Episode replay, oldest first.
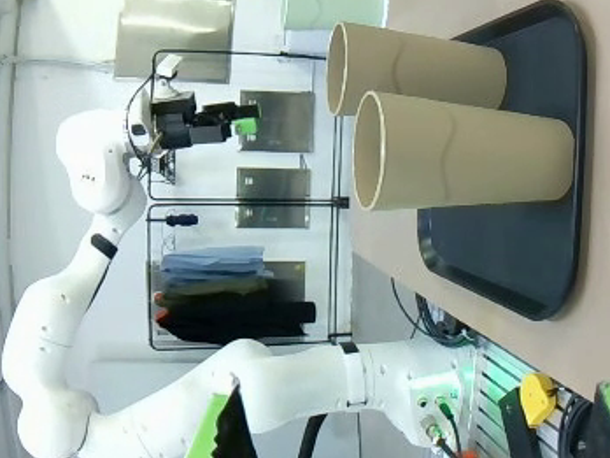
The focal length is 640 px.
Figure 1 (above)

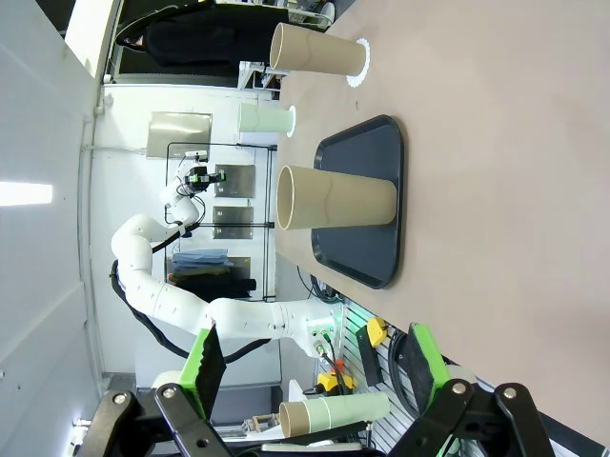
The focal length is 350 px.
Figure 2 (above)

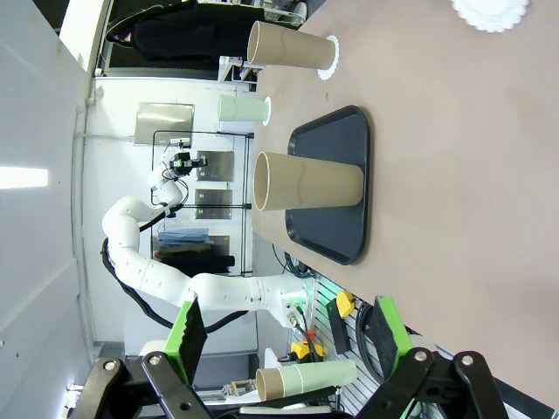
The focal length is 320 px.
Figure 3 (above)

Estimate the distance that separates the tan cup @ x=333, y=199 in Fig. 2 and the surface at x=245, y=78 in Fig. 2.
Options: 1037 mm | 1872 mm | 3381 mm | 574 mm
3381 mm
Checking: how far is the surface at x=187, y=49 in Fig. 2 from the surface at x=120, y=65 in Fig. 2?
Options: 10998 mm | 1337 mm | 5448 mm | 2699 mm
2699 mm
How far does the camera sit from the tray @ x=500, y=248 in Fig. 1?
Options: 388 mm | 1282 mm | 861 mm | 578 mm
578 mm
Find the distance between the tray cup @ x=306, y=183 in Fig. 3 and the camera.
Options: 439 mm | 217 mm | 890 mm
439 mm
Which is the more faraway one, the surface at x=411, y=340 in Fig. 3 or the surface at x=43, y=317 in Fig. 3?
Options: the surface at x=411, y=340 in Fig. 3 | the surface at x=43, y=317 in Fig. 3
the surface at x=43, y=317 in Fig. 3
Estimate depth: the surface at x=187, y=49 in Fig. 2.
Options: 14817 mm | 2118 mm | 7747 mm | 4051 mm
2118 mm
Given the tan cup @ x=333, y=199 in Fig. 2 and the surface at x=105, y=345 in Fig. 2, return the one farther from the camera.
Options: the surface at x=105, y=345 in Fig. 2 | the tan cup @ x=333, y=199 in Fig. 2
the surface at x=105, y=345 in Fig. 2
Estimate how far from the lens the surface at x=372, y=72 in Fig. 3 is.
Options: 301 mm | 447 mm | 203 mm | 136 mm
447 mm
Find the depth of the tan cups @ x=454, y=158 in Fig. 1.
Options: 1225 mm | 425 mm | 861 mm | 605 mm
425 mm
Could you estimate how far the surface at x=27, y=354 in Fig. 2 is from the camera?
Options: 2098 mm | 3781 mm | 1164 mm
2098 mm
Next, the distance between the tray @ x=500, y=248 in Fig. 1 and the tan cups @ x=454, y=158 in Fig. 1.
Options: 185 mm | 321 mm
185 mm
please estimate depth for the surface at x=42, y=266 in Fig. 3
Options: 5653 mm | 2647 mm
2647 mm
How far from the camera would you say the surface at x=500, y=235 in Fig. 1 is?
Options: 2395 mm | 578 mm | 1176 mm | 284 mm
578 mm
